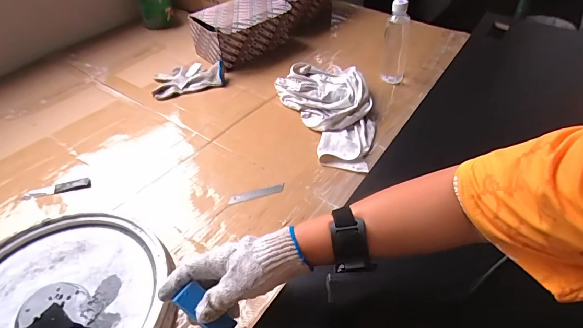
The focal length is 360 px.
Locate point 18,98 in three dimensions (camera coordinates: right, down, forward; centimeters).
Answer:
(-65.9, -15.8, 87.0)

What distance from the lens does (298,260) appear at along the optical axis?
374 mm

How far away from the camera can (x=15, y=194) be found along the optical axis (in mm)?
655

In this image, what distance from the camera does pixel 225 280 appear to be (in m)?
0.366

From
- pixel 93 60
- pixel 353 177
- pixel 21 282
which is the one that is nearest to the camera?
pixel 21 282

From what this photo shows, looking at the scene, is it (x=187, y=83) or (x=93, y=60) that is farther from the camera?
(x=93, y=60)

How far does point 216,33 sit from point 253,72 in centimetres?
14.2

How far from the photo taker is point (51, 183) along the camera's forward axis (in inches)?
26.46

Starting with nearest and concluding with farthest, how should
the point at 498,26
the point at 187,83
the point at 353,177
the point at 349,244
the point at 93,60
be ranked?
1. the point at 349,244
2. the point at 353,177
3. the point at 187,83
4. the point at 93,60
5. the point at 498,26

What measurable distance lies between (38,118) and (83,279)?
19.96 inches

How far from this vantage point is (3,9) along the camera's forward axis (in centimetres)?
105.2

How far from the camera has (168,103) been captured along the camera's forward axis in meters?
0.852

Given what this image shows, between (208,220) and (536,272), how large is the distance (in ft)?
1.473

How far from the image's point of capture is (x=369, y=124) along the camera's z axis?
2.540 ft

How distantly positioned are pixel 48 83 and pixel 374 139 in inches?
32.50

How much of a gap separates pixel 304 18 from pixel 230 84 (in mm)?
424

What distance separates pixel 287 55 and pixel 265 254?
83.1 centimetres

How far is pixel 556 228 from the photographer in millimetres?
267

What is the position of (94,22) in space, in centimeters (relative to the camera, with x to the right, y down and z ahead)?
(-66.7, -47.9, 122.4)

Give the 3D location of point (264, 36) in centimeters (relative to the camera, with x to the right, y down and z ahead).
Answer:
(-7.6, -35.4, 100.3)

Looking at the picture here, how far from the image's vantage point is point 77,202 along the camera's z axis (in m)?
0.630

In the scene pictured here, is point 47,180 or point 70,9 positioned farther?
point 70,9

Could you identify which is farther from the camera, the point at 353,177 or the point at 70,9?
the point at 70,9
